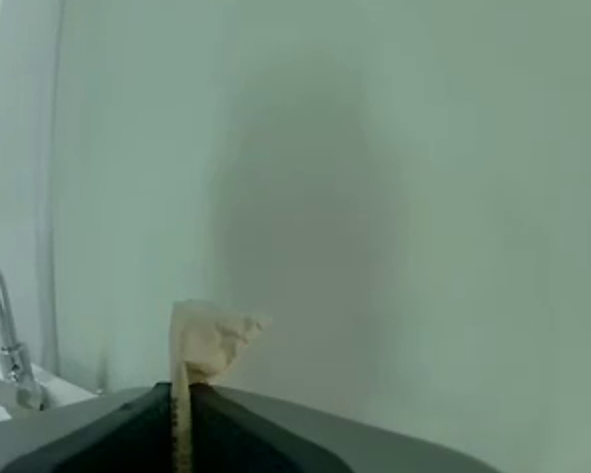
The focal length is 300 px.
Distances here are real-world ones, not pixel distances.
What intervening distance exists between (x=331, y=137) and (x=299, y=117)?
48 mm

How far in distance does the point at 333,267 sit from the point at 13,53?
0.787 meters

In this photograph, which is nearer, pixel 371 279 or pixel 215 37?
pixel 371 279

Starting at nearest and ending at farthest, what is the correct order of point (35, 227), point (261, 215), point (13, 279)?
point (261, 215)
point (13, 279)
point (35, 227)

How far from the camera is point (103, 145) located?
46.4 centimetres

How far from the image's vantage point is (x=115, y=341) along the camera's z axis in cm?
46.3

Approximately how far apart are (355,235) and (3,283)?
0.440 m

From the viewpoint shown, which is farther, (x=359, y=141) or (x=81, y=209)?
(x=81, y=209)

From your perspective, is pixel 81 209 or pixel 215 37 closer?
pixel 215 37

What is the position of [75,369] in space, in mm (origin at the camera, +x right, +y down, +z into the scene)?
(-455, 305, 505)

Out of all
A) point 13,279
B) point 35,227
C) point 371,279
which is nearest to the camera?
point 371,279

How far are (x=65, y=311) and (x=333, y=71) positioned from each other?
26.20 inches

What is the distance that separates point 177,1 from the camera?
41.3 cm

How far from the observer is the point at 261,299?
38.5 cm

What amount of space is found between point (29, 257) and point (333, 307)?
60.8 cm

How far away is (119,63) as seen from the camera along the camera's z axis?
1.485 ft

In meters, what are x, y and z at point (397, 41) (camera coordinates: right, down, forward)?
(0.132, -0.221, 0.335)

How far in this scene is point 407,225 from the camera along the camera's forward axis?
13.41 inches

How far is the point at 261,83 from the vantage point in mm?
381

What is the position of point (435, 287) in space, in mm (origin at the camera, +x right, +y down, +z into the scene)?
(150, 53, 334)

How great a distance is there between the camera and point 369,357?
1.153 feet

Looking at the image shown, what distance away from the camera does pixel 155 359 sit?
0.436 m

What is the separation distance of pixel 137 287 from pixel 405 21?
53.2 cm
